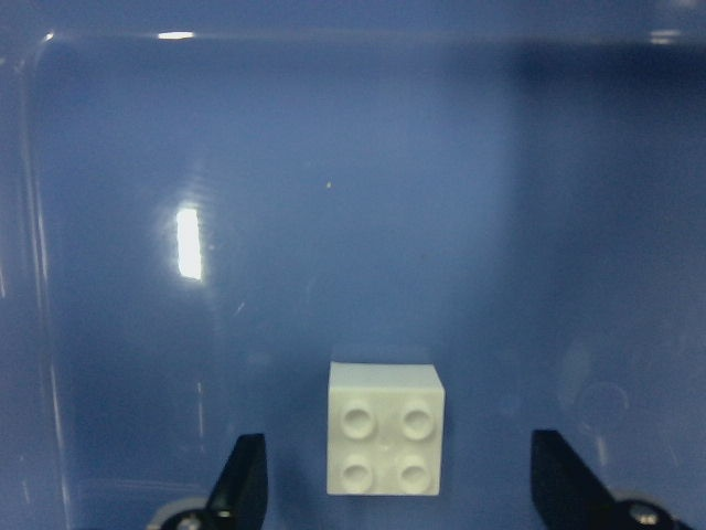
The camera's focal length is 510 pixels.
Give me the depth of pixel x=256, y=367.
6.3 inches

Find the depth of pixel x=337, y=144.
5.9 inches

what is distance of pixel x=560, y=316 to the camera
6.2 inches

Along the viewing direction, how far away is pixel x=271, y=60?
5.7 inches

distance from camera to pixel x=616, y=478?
6.6 inches

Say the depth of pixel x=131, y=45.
5.6 inches

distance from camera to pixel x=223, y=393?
6.3 inches

